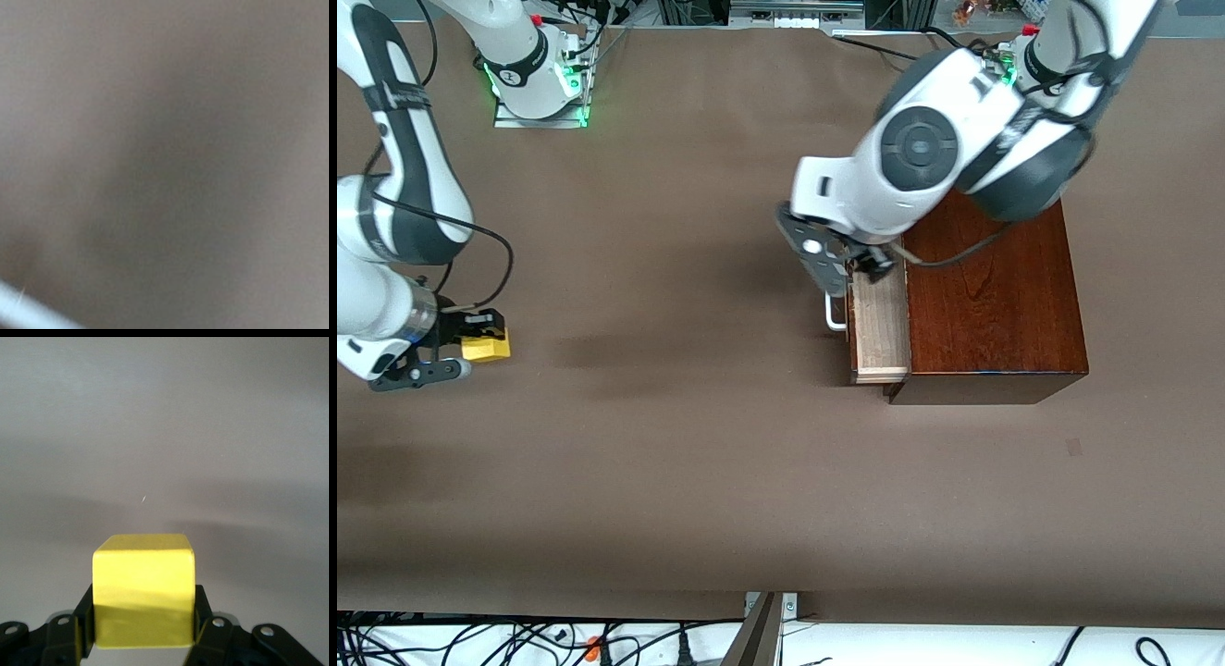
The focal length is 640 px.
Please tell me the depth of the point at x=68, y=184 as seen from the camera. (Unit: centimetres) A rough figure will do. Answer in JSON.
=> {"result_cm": 42}
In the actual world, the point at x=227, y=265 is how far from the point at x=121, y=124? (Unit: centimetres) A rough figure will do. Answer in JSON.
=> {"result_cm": 13}
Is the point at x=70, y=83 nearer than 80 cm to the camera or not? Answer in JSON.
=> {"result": true}
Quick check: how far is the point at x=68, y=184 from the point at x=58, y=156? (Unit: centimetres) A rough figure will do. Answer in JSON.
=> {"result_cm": 2}
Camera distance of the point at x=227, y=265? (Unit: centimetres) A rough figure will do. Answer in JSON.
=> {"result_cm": 47}
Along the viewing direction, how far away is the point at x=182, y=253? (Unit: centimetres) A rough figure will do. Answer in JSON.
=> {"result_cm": 45}
